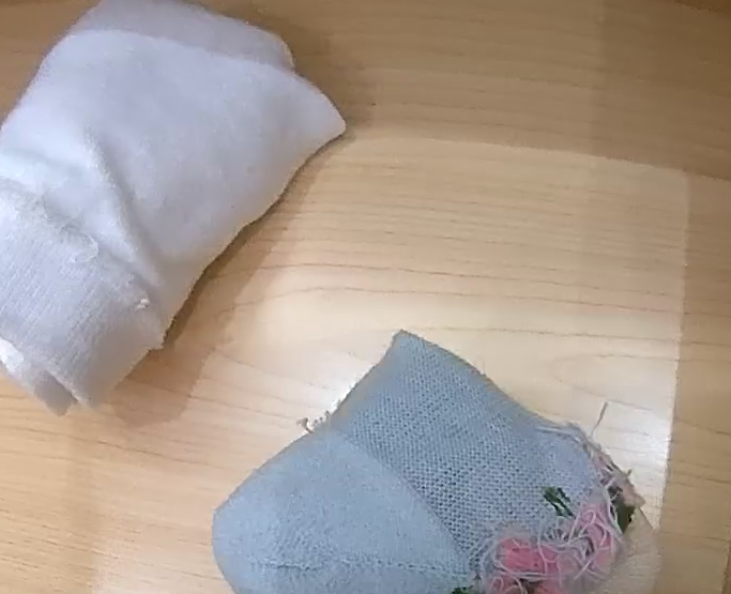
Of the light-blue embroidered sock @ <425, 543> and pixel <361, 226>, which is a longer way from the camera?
Pixel <361, 226> is the farther one.
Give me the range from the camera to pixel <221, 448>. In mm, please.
Around 163 millimetres.
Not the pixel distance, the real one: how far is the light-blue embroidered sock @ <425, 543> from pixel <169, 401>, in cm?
Roughly 10.4 centimetres.
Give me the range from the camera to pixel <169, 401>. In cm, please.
About 16.8 centimetres.
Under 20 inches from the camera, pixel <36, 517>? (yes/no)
yes
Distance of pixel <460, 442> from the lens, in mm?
92 millimetres or so.
